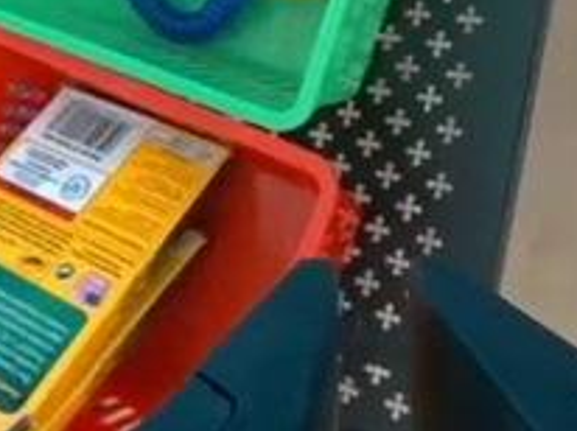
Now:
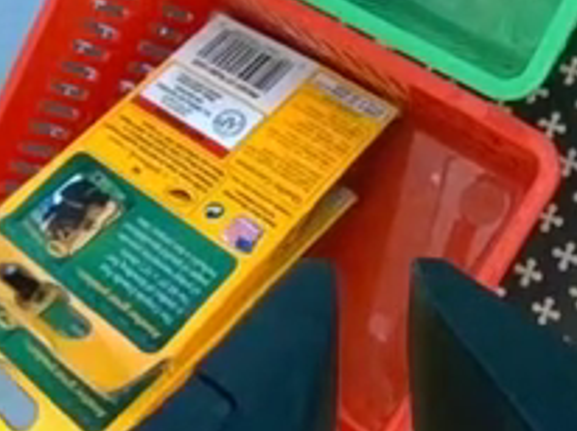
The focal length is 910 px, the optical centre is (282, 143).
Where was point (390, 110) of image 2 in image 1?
[221, 152]
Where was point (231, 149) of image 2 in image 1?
[78, 212]
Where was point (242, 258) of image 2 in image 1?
[92, 312]
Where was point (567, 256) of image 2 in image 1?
[398, 261]
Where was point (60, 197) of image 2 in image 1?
out of view
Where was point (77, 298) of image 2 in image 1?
out of view
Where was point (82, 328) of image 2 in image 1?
out of view
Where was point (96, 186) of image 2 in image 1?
out of view
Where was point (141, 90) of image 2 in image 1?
out of view
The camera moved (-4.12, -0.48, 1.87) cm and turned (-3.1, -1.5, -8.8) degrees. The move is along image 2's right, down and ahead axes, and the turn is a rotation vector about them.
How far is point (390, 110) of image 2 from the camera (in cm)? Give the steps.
In image 1: (221, 152)
Lens distortion: small
With the camera's turn undone = (221, 152) rotated by (3.1, 1.5, 8.8) degrees = (248, 95)
Shift in x = 248 - 390 = -142 px
Pixels from centre = 248 - 282 = -34 px
Depth = (focal length × move right - pixels from centre × move ahead) / shift = (910 × (-4.12) - (-34) × 1.87) / (-142) = (-3749.2 - (-63.58)) / (-142) = -3685.62 / (-142) = 26.0 cm
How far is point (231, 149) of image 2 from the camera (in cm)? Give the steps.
In image 1: (78, 212)
Lens distortion: small
With the camera's turn undone = (78, 212) rotated by (3.1, 1.5, 8.8) degrees = (99, 133)
Shift in x = 99 - 231 = -132 px
Pixels from centre = 99 - 282 = -183 px
Depth = (focal length × move right - pixels from centre × move ahead) / shift = (910 × (-4.12) - (-183) × 1.87) / (-132) = (-3749.2 - (-342.21)) / (-132) = -3406.99 / (-132) = 25.8 cm
